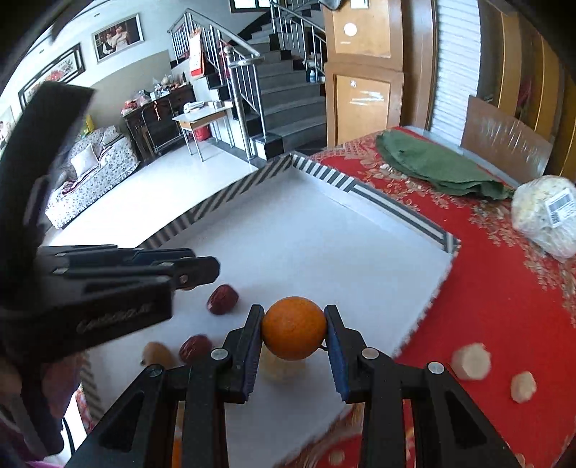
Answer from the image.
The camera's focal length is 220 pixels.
Measure how far point (396, 179) and point (376, 435) are from each other. Report lengths in mm. Leave out the unit.

319

I want to know how far point (305, 395) is from point (274, 73). Report lengths in mm. Leave out the unit.

3200

Please verify whether the lens is less than 1400 mm from point (274, 73). True or false?

False.

distance camera point (279, 346)
Report lengths in mm. Leave out the unit.

101

Which one's nearer, point (305, 395) or point (460, 266)?

point (305, 395)

